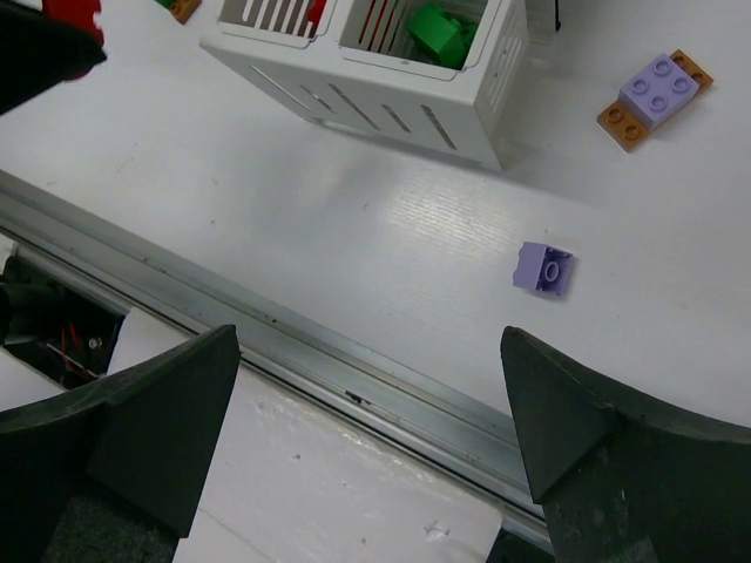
Q: Knock the green lego at column 441, row 38 into the lavender lego at column 661, row 88: which way does the lavender lego at column 661, row 88 go on camera, left or right?
A: right
Q: A person facing the same way as the camera: which side of the green lego at column 441, row 38 is the lavender lego at column 661, row 88 on for them, left or right?
A: right
